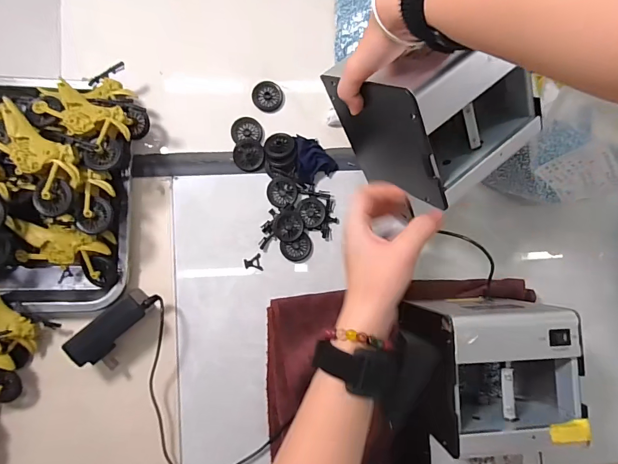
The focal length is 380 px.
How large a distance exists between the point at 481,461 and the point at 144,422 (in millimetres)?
365

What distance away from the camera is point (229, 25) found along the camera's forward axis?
19.63 inches

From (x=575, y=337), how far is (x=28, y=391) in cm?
56.4

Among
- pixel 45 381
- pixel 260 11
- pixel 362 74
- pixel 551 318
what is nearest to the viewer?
pixel 362 74

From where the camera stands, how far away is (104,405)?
437 millimetres

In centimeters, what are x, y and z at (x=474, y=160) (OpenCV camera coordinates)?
(15.1, -6.6, 35.0)

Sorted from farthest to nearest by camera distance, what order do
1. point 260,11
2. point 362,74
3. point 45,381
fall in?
point 260,11 > point 45,381 > point 362,74

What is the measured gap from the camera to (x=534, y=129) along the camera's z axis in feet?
1.18

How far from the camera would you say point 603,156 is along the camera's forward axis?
386 mm

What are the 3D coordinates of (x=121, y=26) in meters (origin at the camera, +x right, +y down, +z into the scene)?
(-0.228, -0.251, 0.467)

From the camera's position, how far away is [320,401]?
29.3 centimetres

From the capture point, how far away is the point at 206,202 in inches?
18.30

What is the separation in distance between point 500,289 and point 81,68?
0.57 metres

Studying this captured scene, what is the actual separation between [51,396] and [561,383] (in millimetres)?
534

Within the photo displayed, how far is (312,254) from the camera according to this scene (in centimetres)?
47.7

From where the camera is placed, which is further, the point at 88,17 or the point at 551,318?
the point at 88,17

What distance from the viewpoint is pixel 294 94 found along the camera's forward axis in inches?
19.09

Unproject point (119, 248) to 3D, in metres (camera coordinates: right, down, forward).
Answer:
(-0.213, 0.019, 0.431)

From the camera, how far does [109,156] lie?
1.275ft

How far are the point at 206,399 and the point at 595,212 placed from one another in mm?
551

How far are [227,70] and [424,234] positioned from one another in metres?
0.35

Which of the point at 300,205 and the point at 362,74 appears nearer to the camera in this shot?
the point at 362,74
